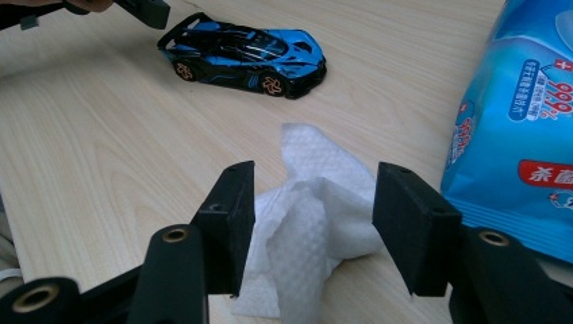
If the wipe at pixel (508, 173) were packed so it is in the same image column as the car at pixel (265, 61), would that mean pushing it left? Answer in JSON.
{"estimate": "yes"}
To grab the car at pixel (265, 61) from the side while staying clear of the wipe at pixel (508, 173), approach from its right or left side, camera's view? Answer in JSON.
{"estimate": "left"}
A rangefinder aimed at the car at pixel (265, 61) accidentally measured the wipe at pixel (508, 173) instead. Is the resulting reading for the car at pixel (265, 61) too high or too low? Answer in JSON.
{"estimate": "too low"}
